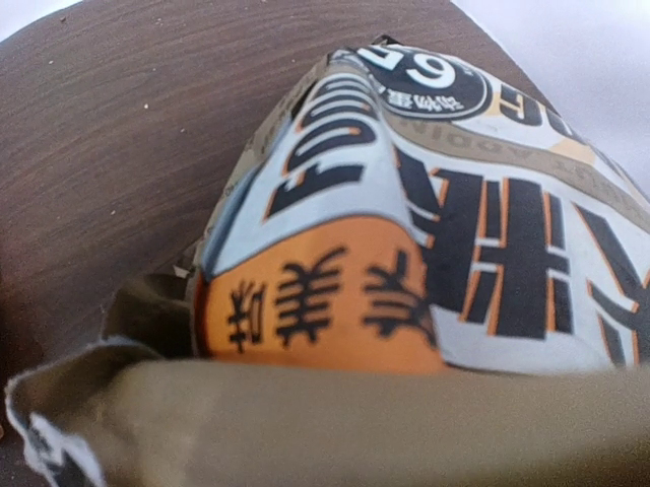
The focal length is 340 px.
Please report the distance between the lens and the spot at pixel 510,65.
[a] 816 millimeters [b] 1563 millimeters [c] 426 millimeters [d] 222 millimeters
[c] 426 millimeters
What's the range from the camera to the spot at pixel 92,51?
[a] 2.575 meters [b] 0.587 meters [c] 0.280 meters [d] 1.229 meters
[c] 0.280 meters
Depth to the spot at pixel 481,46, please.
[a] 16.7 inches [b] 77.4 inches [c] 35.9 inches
[a] 16.7 inches
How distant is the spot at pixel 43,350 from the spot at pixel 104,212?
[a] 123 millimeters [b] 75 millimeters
[a] 123 millimeters
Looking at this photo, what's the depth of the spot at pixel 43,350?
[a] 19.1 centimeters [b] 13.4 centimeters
[a] 19.1 centimeters
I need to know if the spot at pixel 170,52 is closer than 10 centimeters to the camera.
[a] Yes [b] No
[b] No
